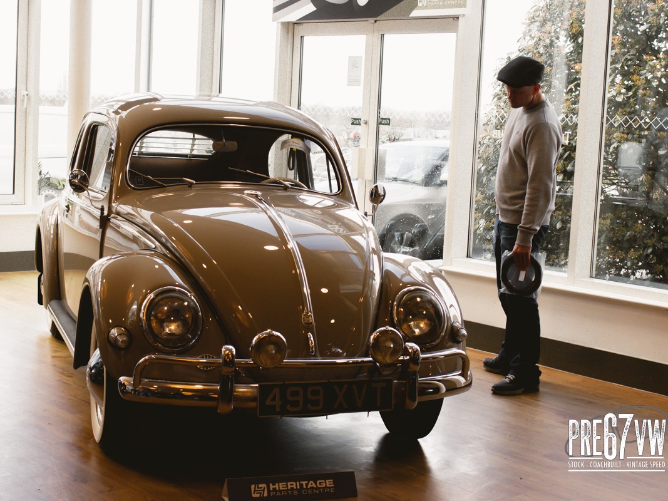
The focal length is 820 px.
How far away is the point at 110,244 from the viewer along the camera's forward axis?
3919 millimetres

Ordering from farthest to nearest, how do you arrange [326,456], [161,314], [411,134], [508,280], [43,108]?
[43,108] > [411,134] > [508,280] > [326,456] > [161,314]

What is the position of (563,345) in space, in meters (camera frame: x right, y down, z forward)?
(1.55, 0.64, 5.55)

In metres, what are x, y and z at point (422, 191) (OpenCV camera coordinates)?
(0.76, -0.50, 7.05)

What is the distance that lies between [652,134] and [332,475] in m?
3.44

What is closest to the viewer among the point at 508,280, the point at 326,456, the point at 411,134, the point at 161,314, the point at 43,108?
the point at 161,314

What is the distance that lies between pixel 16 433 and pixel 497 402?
2528mm

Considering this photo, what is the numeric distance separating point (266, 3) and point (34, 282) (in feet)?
12.4

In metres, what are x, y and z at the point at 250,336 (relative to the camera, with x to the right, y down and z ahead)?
(-0.32, 0.32, 3.09)

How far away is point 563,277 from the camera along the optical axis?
5816 millimetres

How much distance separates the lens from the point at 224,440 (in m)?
3.70

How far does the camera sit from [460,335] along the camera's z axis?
3412 millimetres

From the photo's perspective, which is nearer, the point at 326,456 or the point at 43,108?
the point at 326,456

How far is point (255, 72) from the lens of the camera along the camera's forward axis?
8.86 metres

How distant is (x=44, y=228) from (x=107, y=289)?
2.44 meters

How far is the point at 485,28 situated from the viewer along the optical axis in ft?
21.3

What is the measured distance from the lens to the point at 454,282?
6.31m

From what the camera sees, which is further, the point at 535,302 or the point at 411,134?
the point at 411,134

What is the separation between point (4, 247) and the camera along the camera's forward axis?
8.22m

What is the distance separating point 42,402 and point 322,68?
15.6 ft

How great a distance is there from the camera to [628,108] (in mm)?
5501

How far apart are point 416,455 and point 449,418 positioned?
652 millimetres
